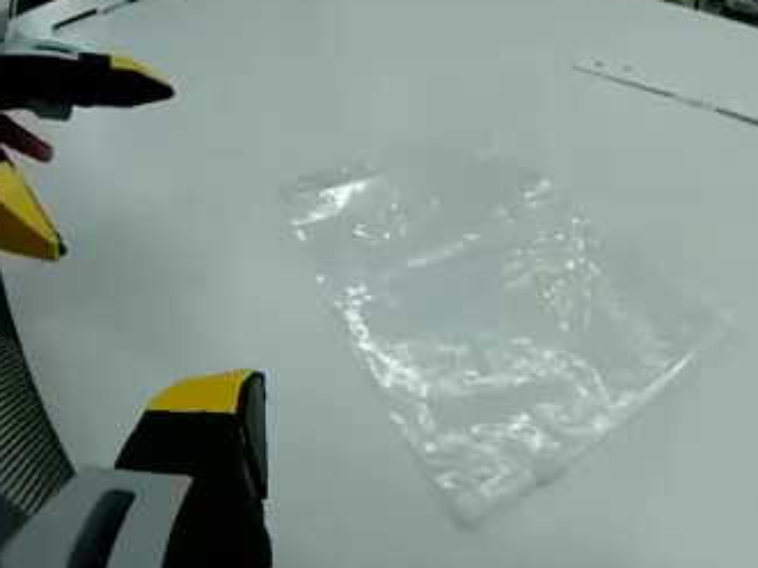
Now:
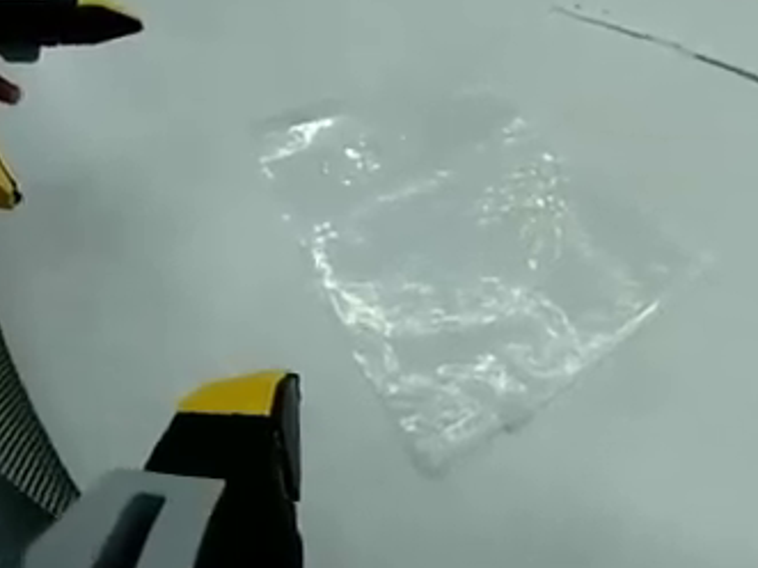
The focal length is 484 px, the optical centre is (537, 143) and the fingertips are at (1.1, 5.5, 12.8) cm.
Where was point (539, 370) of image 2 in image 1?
[570, 427]
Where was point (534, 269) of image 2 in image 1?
[565, 330]
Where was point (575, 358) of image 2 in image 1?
[606, 416]
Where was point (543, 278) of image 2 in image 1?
[574, 339]
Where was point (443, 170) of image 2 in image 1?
[471, 233]
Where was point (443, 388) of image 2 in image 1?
[478, 446]
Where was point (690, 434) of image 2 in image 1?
[718, 485]
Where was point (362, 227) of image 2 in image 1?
[396, 290]
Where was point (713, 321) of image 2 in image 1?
[739, 377]
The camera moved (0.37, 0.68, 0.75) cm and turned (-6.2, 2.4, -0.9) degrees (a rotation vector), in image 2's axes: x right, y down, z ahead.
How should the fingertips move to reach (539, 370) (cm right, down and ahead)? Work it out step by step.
Match in image 1: (570, 427)
Lens distortion: too large to triangulate
Estimated depth ≈ 18.1 cm
Right of the camera ≈ 0.1 cm
Down from the camera ≈ 9.2 cm
Offset = (right, down, depth) - fingertips = (0.1, 9.2, 18.1) - (1.1, 5.5, 12.8) = (-1.0, 3.7, 5.3) cm
Between the fingers? no
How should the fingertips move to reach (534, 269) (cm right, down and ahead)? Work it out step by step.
Match in image 1: (565, 330)
Lens distortion: small
With the camera's turn undone = (565, 330) rotated by (6.2, -2.4, 0.9) degrees = (542, 272)
Disparity in x = 542 - 534 = 8 px, too small to triangulate
Estimated depth ≈ 22.6 cm
Right of the camera = (x - centre x) · depth / focal length = (534 - 537) · 22.6 / 484 = -0.1 cm
Down from the camera = (y - centre y) · depth / focal length = (269 - 143) · 22.6 / 484 = 5.9 cm
Offset = (right, down, depth) - fingertips = (-0.1, 5.9, 22.6) - (1.1, 5.5, 12.8) = (-1.2, 0.4, 9.8) cm
Between the fingers? no
